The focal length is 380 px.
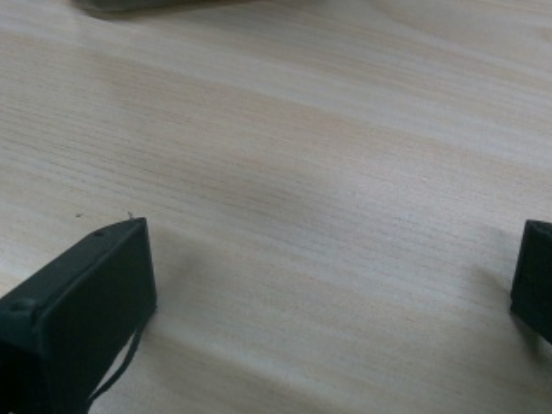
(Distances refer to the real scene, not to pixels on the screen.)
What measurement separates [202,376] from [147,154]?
69 mm

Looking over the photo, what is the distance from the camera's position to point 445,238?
4.11 inches

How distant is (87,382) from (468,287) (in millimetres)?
90

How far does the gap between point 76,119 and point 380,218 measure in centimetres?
10.5

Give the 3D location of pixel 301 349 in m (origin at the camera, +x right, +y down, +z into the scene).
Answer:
(0.006, 0.036, 0.093)

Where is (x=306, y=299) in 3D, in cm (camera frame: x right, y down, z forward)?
(0.8, 2.4, 9.9)

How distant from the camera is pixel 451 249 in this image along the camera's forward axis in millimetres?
103

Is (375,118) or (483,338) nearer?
(483,338)

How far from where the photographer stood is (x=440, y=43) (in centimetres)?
13.9

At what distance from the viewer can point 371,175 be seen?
0.377 feet

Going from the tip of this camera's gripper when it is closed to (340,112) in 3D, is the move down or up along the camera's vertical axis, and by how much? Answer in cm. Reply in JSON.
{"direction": "up", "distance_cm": 3.8}

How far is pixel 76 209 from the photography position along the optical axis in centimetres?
11.4

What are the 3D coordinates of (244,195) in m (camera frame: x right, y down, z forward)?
(-0.009, -0.003, 0.114)

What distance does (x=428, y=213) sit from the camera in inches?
4.27

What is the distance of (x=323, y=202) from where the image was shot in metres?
0.111

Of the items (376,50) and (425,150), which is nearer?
(425,150)

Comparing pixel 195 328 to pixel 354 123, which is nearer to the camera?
pixel 195 328

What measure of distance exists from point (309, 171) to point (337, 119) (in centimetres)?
2.3

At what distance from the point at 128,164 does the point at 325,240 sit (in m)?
0.066

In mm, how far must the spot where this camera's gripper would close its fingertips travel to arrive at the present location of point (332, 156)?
24

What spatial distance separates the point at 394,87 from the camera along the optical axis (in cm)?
13.1

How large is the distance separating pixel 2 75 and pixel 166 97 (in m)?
0.063

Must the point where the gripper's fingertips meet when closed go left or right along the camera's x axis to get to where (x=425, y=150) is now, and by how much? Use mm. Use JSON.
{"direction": "right", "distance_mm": 32}

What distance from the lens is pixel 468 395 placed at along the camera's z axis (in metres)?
0.086

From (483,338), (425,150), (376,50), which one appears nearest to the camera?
(483,338)

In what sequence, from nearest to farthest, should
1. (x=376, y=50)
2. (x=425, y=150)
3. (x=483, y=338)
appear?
(x=483, y=338) < (x=425, y=150) < (x=376, y=50)

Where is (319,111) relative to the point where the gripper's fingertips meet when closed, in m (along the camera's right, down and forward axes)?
(-0.001, -0.039, 0.015)
